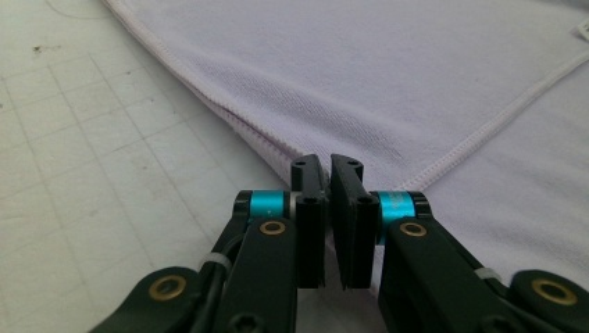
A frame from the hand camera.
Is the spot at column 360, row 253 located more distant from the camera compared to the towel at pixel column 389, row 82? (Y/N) N
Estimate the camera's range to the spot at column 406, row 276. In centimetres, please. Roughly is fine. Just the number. 6
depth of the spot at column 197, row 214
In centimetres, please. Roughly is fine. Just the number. 11
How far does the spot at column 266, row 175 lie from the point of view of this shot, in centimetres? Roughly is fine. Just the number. 12
